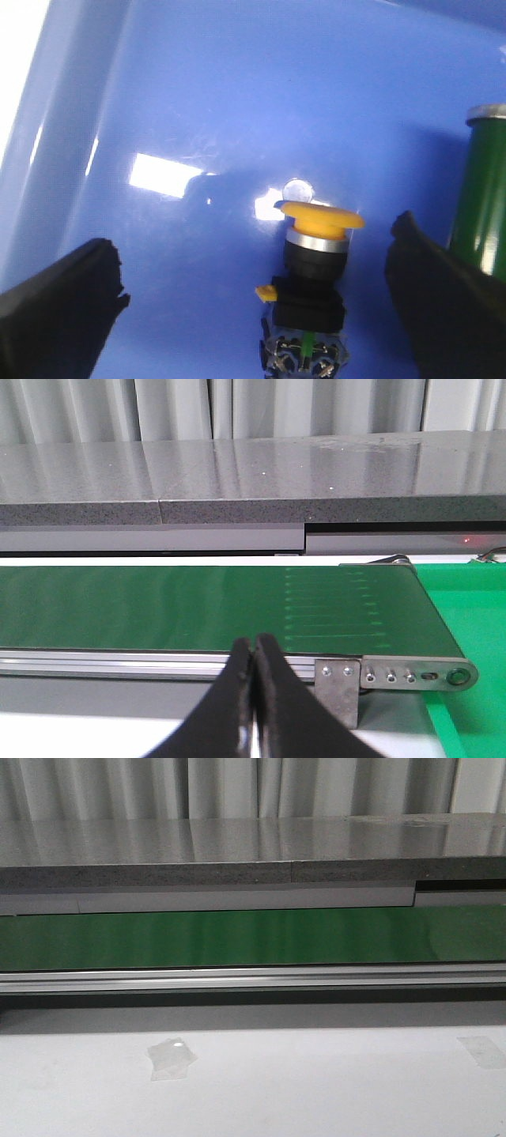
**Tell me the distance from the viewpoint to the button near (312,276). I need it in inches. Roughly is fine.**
about 7 in

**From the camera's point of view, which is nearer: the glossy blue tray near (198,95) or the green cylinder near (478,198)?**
the green cylinder

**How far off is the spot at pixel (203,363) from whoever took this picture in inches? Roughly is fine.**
about 8 in

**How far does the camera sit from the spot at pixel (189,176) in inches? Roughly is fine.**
about 8 in

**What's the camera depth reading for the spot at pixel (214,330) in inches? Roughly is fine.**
about 8 in

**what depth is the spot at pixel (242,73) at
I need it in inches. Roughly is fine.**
about 8 in

